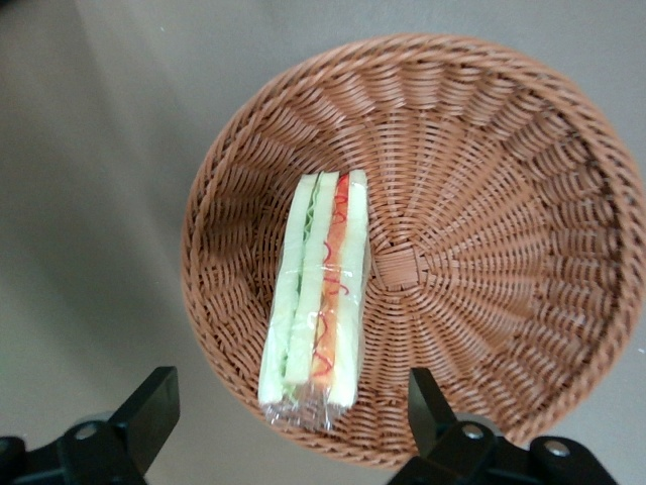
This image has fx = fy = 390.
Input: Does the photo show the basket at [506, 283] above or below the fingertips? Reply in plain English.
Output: In the photo, the basket at [506, 283] is above the fingertips.
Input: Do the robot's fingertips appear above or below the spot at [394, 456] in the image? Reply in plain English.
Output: In the image, the robot's fingertips are above the spot at [394, 456].
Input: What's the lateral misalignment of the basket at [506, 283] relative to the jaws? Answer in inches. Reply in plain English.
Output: Measured sideways from the fingers, the position of the basket is 5.6 in right.
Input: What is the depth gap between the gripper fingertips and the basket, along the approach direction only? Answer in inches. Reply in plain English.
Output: Along where the gripper points, the separation between its tips and the basket is 4.8 in.
